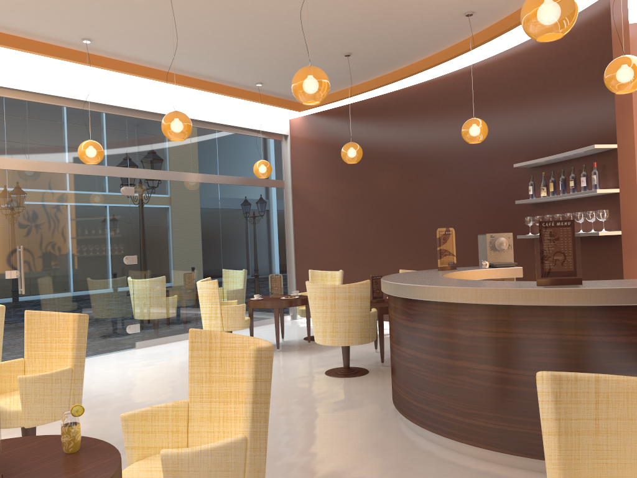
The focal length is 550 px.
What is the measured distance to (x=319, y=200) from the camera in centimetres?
1001

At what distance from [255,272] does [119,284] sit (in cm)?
259

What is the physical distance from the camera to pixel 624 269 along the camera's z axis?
217 inches

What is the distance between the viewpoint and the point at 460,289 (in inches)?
137

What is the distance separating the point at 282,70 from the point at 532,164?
3818 millimetres

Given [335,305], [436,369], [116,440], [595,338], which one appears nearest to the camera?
[595,338]

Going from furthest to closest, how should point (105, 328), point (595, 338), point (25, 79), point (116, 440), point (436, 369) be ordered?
1. point (105, 328)
2. point (25, 79)
3. point (116, 440)
4. point (436, 369)
5. point (595, 338)

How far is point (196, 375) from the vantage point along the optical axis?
2692 mm

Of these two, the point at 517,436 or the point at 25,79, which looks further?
the point at 25,79

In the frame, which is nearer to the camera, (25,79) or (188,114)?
(25,79)

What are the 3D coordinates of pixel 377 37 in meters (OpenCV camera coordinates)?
(0.76, -2.56, 7.01)

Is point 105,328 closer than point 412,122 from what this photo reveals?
Yes

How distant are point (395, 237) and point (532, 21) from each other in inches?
235

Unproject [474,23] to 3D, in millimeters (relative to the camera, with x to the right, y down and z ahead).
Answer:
(1901, -2612, 6703)

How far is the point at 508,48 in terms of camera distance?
7.26 metres

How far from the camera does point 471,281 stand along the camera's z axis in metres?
3.93

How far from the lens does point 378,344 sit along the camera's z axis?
7.57 metres

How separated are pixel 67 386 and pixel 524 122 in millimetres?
5838

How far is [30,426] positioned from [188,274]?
212 inches

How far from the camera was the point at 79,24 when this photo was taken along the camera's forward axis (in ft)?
20.4

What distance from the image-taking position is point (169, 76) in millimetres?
8011

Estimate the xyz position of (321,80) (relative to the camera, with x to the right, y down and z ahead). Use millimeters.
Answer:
(26, -1189, 4145)

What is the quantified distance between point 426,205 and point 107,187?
4663mm
